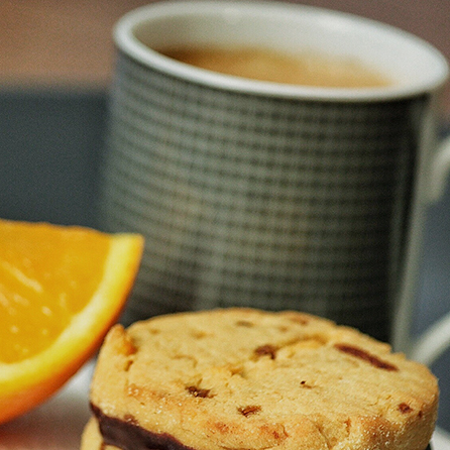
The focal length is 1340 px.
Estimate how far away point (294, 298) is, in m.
0.275
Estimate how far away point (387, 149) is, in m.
0.271
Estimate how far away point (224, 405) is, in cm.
20.3
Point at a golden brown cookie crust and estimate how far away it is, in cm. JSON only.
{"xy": [269, 390], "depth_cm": 20.8}
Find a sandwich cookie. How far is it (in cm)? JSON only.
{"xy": [262, 436], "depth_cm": 19.7}
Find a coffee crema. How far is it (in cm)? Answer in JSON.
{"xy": [279, 67], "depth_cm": 30.8}
